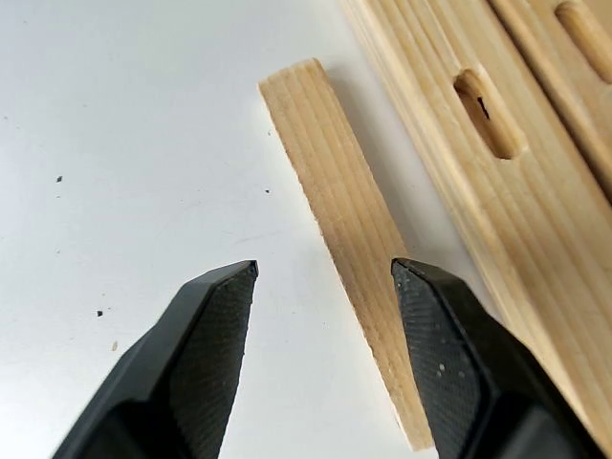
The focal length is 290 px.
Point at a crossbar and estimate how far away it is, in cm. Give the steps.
Location: (345, 220)
Endpoints: (335, 267), (402, 239)
Apparent size = sqrt((402 - 335)^2 + (267 - 239)^2) = 73 px
True size: about 2.7 cm
Distance from the camera = focal length * true size / apparent size = 290 * 2.7 / 73 = 10.7 cm
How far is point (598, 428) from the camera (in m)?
0.089
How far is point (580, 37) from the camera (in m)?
0.097
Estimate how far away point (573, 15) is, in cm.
9.7
